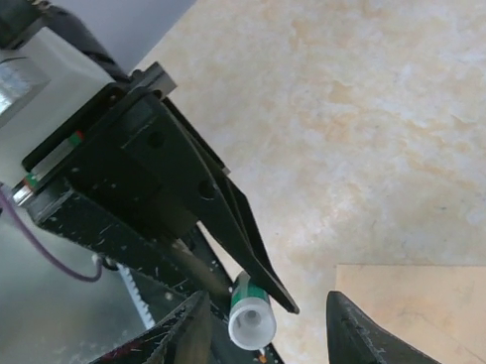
What is the forward (approach-axis) distance from the jaw tips to the small white cylinder at [252, 327]? Answer in a sentence. Measured along the approach axis, the fingertips are short of the small white cylinder at [252, 327] by 0.7 centimeters.
is the envelope at [435, 304] left of the jaws no
How far should the hand move laterally to line up with the small white cylinder at [252, 327]? Answer in a sentence. Centering the tool tip on the small white cylinder at [252, 327] calls for a sideways translation of 0.7 centimeters left.
